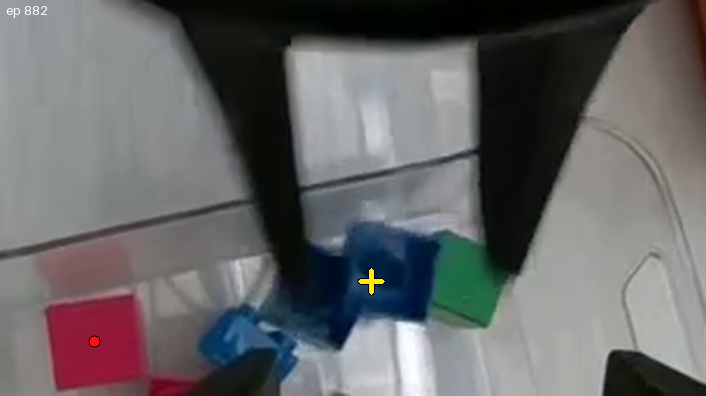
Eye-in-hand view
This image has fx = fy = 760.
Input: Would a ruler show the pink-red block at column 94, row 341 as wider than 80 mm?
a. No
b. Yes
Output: a
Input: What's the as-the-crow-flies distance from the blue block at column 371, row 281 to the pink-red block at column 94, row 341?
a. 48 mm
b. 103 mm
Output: b
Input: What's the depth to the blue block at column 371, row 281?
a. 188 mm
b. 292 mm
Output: b
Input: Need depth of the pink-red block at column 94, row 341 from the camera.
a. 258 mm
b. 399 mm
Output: a
